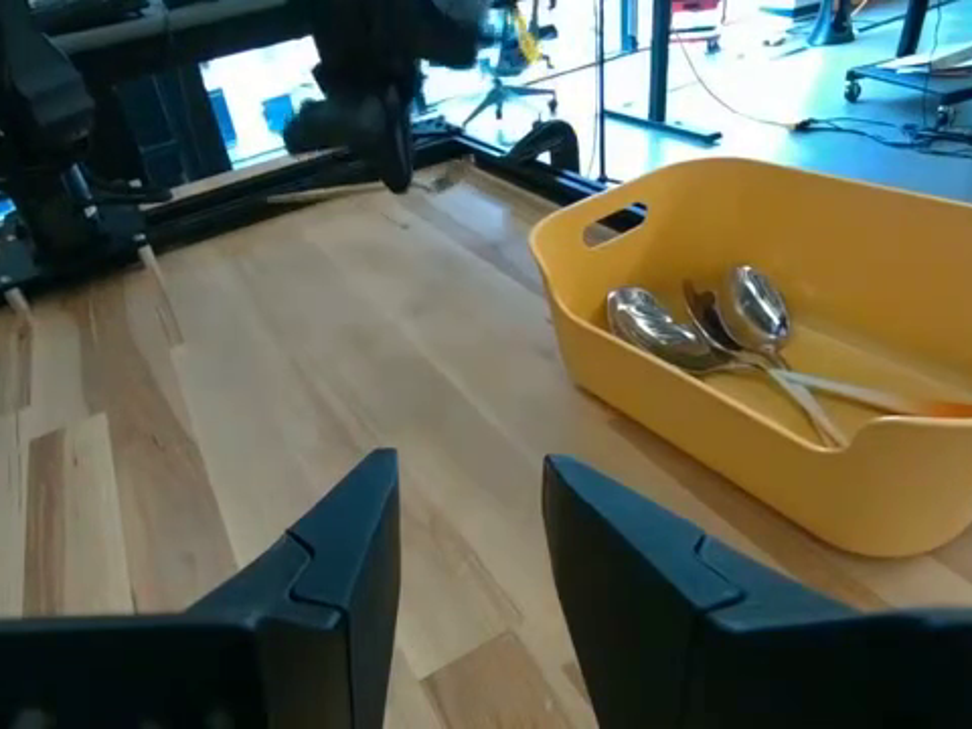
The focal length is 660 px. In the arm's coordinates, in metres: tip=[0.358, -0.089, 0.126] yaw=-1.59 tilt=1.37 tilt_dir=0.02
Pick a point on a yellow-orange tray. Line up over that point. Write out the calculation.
Yellow-orange tray: at (717, 428)
Going straight down, the gripper lands: below the picture
Offset right in the picture: about 0.087 m
Offset up in the picture: about 0.117 m
Picture right, in the arm's axes = (cos(yaw), sin(yaw)) = (cos(-1.59), sin(-1.59)) = (-0.019, -1.000)
Picture up, in the arm's axes = (-sin(yaw), cos(yaw)) = (1.000, -0.019)
Move = offset right * picture right + offset up * picture up = 0.087 * (-0.019, -1.000) + 0.117 * (1.000, -0.019) = (0.115, -0.089) m
Goal = tip + move = (0.358, -0.089) + (0.115, -0.089) = (0.473, -0.178) m
Length of the move = sqrt(0.115^2 + (-0.089)^2) = 0.145 m
Lined up already (within 0.02 m)? 0.145 >= 0.02, so no
